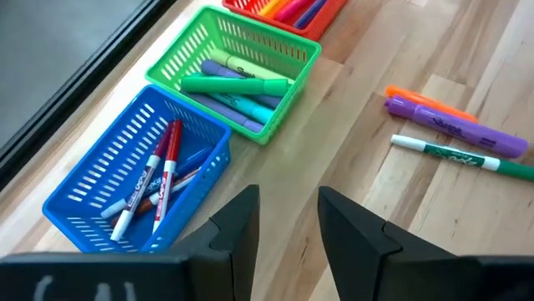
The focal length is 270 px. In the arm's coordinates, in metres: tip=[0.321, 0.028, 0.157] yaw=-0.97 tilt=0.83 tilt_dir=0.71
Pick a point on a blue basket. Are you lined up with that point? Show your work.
Blue basket: pixel (125, 181)
Spot straight below the gripper: (300, 251)
Offset right in the image ≈ -0.184 m
Offset up in the image ≈ 0.074 m
Image right, in the arm's axes = (cos(yaw), sin(yaw)) = (cos(-0.97), sin(-0.97)) = (0.565, -0.825)
Image up, in the arm's axes = (-sin(yaw), cos(yaw)) = (0.825, 0.565)
Move = offset right * image right + offset up * image up = -0.184 * (0.565, -0.825) + 0.074 * (0.825, 0.565) = (-0.043, 0.194) m
Goal = tip + move = (0.321, 0.028) + (-0.043, 0.194) = (0.278, 0.222) m
Distance to move = sqrt((-0.043)^2 + 0.194^2) = 0.199 m
Lined up (within 0.02 m)? 0.199 >= 0.02, so no
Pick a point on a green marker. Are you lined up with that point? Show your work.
Green marker: pixel (463, 156)
Spot straight below the gripper: (300, 251)
Offset right in the image ≈ 0.153 m
Offset up in the image ≈ 0.077 m
Image right, in the arm's axes = (cos(yaw), sin(yaw)) = (cos(-0.97), sin(-0.97)) = (0.565, -0.825)
Image up, in the arm's axes = (-sin(yaw), cos(yaw)) = (0.825, 0.565)
Move = offset right * image right + offset up * image up = 0.153 * (0.565, -0.825) + 0.077 * (0.825, 0.565) = (0.150, -0.083) m
Goal = tip + move = (0.321, 0.028) + (0.150, -0.083) = (0.471, -0.055) m
Distance to move = sqrt(0.150^2 + (-0.083)^2) = 0.171 m
Lined up (within 0.02 m)? 0.171 >= 0.02, so no
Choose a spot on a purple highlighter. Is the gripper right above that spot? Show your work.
Purple highlighter: pixel (455, 126)
Spot straight below the gripper: (300, 251)
Offset right in the image ≈ 0.151 m
Offset up in the image ≈ 0.105 m
Image right, in the arm's axes = (cos(yaw), sin(yaw)) = (cos(-0.97), sin(-0.97)) = (0.565, -0.825)
Image up, in the arm's axes = (-sin(yaw), cos(yaw)) = (0.825, 0.565)
Move = offset right * image right + offset up * image up = 0.151 * (0.565, -0.825) + 0.105 * (0.825, 0.565) = (0.172, -0.065) m
Goal = tip + move = (0.321, 0.028) + (0.172, -0.065) = (0.493, -0.037) m
Distance to move = sqrt(0.172^2 + (-0.065)^2) = 0.184 m
Lined up (within 0.02 m)? 0.184 >= 0.02, so no
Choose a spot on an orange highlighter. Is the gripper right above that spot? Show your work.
Orange highlighter: pixel (430, 102)
Spot straight below the gripper: (300, 251)
Offset right in the image ≈ 0.137 m
Offset up in the image ≈ 0.136 m
Image right, in the arm's axes = (cos(yaw), sin(yaw)) = (cos(-0.97), sin(-0.97)) = (0.565, -0.825)
Image up, in the arm's axes = (-sin(yaw), cos(yaw)) = (0.825, 0.565)
Move = offset right * image right + offset up * image up = 0.137 * (0.565, -0.825) + 0.136 * (0.825, 0.565) = (0.190, -0.036) m
Goal = tip + move = (0.321, 0.028) + (0.190, -0.036) = (0.511, -0.008) m
Distance to move = sqrt(0.190^2 + (-0.036)^2) = 0.193 m
Lined up (within 0.02 m)? 0.193 >= 0.02, so no
